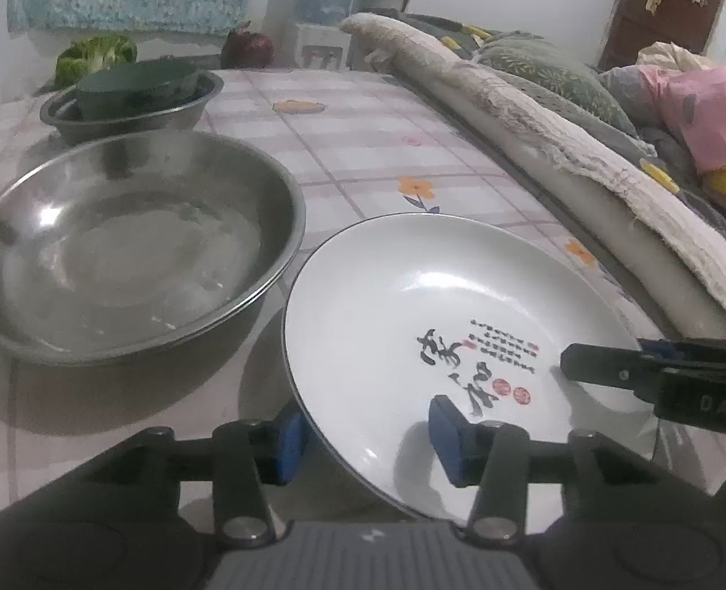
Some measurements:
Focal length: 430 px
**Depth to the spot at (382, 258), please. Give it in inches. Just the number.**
8.5

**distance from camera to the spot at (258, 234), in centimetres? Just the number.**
23.3

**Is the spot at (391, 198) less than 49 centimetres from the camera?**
yes

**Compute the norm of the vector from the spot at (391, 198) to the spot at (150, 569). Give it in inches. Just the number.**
11.6

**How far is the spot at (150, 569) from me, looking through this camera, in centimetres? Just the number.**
4.5

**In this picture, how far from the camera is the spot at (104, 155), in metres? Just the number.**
0.237

